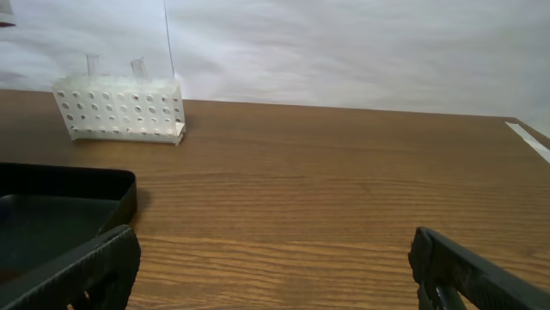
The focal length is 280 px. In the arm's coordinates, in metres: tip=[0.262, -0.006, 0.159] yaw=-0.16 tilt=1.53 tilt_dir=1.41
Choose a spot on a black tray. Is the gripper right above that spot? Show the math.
Black tray: pixel (64, 202)
Where the gripper would land: below the picture
Offset right in the picture ≈ -0.249 m
Offset up in the picture ≈ 0.187 m
Picture right, in the arm's axes = (cos(yaw), sin(yaw)) = (cos(-0.16), sin(-0.16)) = (0.987, -0.159)
Picture up, in the arm's axes = (-sin(yaw), cos(yaw)) = (0.159, 0.987)
Move = offset right × picture right + offset up × picture up = -0.249 × (0.987, -0.159) + 0.187 × (0.159, 0.987) = (-0.216, 0.224) m
Target = tip + move = (0.262, -0.006) + (-0.216, 0.224) = (0.046, 0.218) m
Length of the move = √((-0.216)² + 0.224²) = 0.311 m
Lined up (within 0.02 m)? 0.311 ≥ 0.02, so no
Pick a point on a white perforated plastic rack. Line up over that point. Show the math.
White perforated plastic rack: pixel (115, 108)
Where the gripper would land: below the picture
Offset right in the picture ≈ -0.248 m
Offset up in the picture ≈ 0.339 m
Picture right, in the arm's axes = (cos(yaw), sin(yaw)) = (cos(-0.16), sin(-0.16)) = (0.987, -0.159)
Picture up, in the arm's axes = (-sin(yaw), cos(yaw)) = (0.159, 0.987)
Move = offset right × picture right + offset up × picture up = -0.248 × (0.987, -0.159) + 0.339 × (0.159, 0.987) = (-0.191, 0.374) m
Target = tip + move = (0.262, -0.006) + (-0.191, 0.374) = (0.071, 0.368) m
Length of the move = √((-0.191)² + 0.374²) = 0.420 m
Already lined up (within 0.02 m)? 0.420 ≥ 0.02, so no
